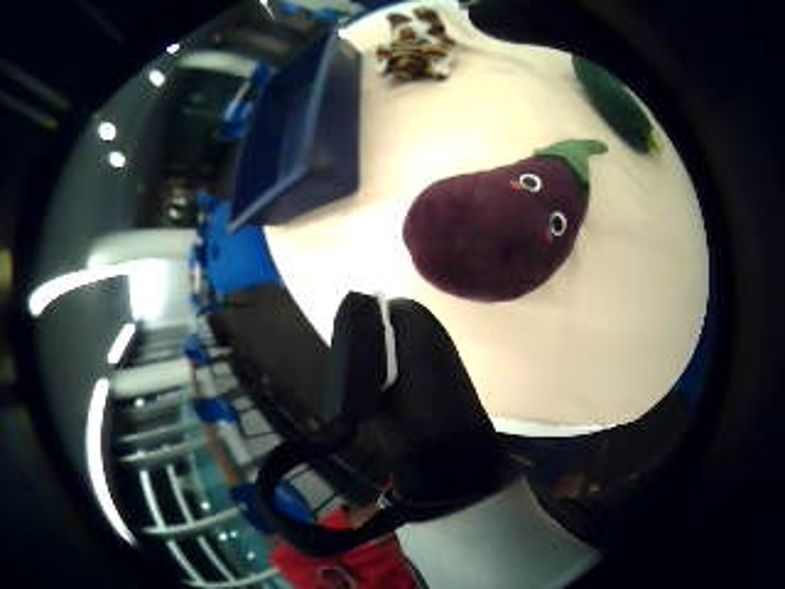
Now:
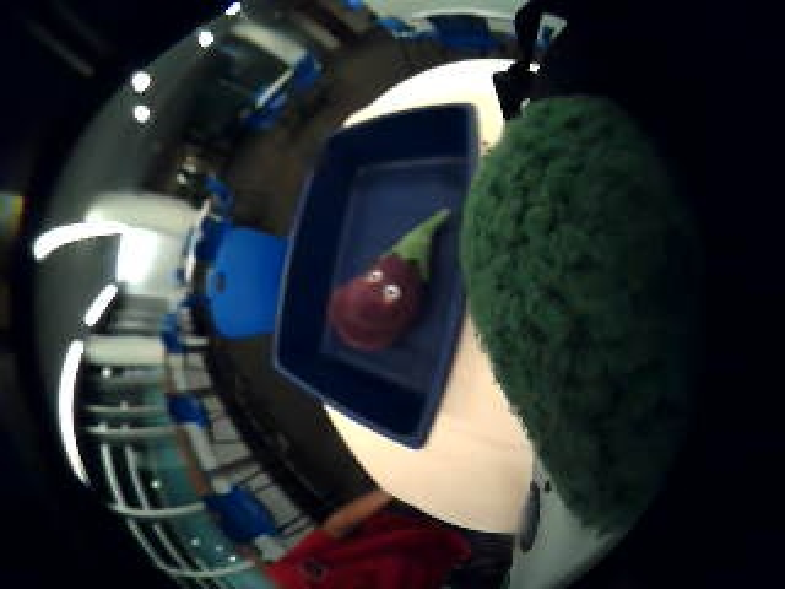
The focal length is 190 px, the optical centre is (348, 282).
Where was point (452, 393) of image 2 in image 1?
[379, 182]
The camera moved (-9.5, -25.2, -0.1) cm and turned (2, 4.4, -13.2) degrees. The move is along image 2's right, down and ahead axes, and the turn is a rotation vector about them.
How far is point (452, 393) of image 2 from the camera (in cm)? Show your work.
Same point in image 1: (379, 182)
Lens distortion: too large to triangulate
Depth by eye ≈ 21.4 cm
